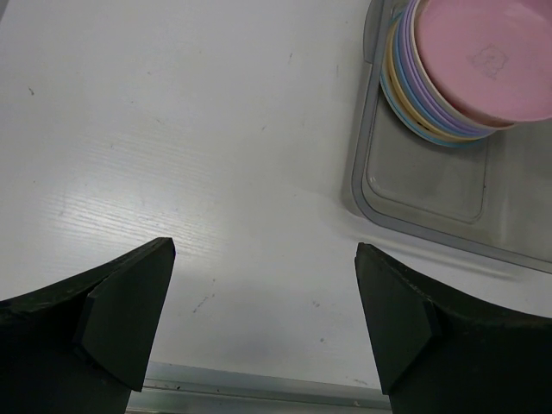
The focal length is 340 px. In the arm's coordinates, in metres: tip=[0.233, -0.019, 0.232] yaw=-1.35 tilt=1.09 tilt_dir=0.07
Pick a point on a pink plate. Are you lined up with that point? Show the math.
Pink plate: at (486, 49)
Spot straight below the gripper: (213, 263)
Error right in the image ~ 0.324 m
Error up in the image ~ 0.271 m
Image right, in the arm's axes = (cos(yaw), sin(yaw)) = (cos(-1.35), sin(-1.35)) = (0.219, -0.976)
Image up, in the arm's axes = (-sin(yaw), cos(yaw)) = (0.976, 0.219)
Move = error right * image right + error up * image up = 0.324 * (0.219, -0.976) + 0.271 * (0.976, 0.219) = (0.335, -0.257) m
Goal = tip + move = (0.233, -0.019) + (0.335, -0.257) = (0.568, -0.276) m
Distance to move = sqrt(0.335**2 + (-0.257)**2) = 0.422 m
Lined up (within 0.02 m)? 0.422 >= 0.02, so no
